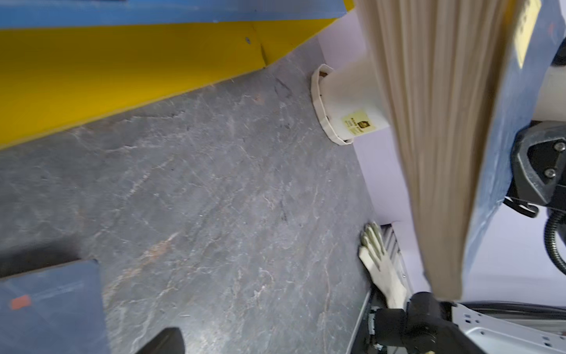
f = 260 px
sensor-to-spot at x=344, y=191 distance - 21.5 in
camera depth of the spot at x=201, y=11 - 5.5 in
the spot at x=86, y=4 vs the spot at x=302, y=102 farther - the spot at x=302, y=102
